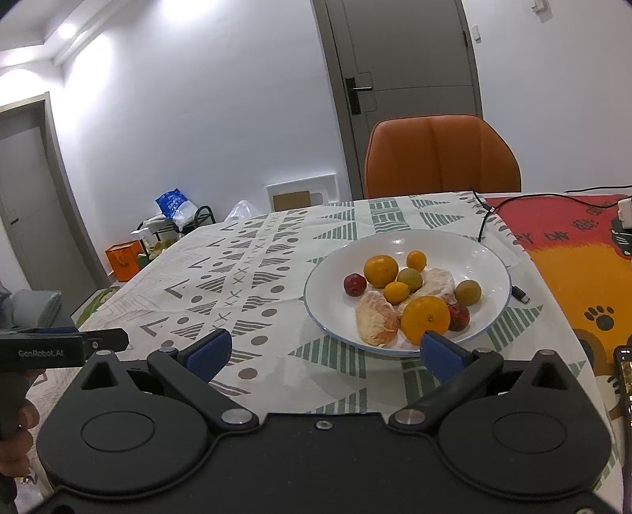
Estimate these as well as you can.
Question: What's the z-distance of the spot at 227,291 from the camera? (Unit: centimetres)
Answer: Maybe 39.9 cm.

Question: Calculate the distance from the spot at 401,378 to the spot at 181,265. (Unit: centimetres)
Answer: I get 45.5 cm.

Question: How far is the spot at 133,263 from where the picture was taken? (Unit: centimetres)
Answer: 217.9 cm, roughly.

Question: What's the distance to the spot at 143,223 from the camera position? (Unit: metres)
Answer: Around 1.936 m.

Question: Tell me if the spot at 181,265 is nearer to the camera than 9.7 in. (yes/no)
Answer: No.

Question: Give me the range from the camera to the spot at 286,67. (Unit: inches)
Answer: It's roughly 58.7 in from the lens.

